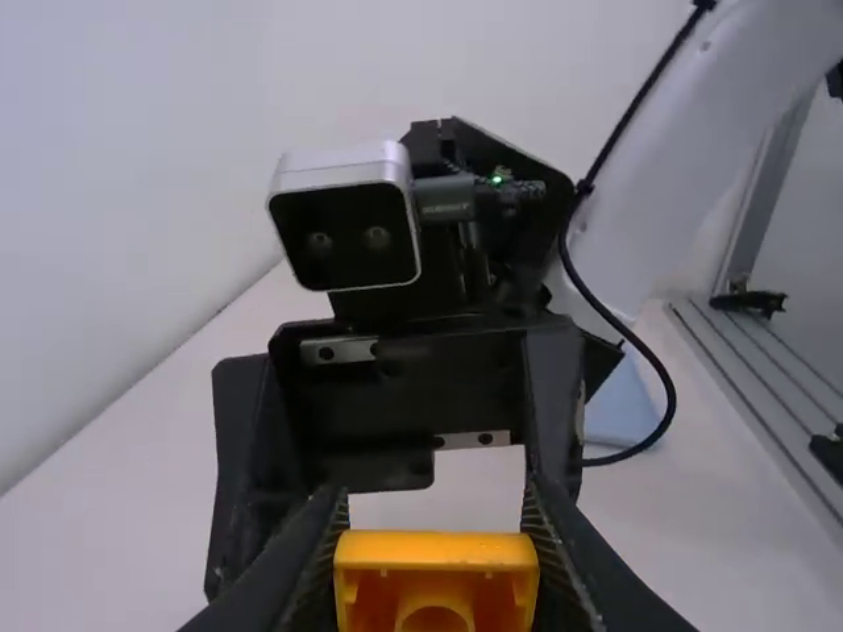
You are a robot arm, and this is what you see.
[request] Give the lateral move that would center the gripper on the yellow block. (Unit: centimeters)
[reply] 0.6 cm to the left
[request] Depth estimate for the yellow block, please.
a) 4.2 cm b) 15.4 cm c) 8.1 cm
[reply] c)
